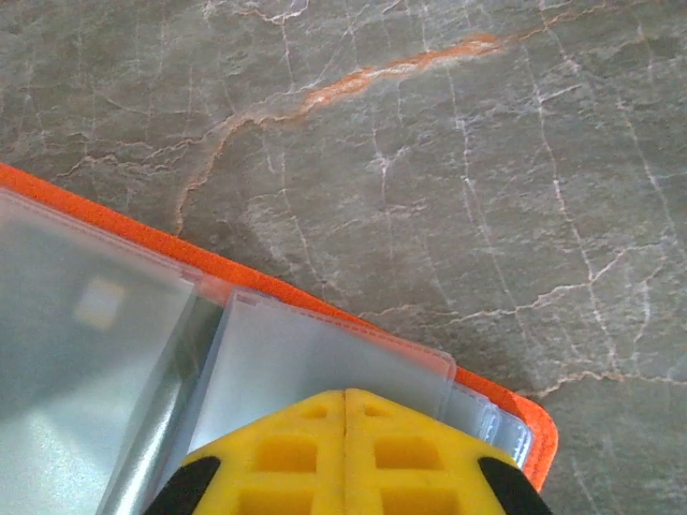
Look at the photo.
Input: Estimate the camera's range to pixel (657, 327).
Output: The depth is 86 mm.
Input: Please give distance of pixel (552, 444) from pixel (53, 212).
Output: Looks like 128 mm.
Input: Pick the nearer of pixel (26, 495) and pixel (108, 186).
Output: That's pixel (26, 495).
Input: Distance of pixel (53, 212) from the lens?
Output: Approximately 105 mm.
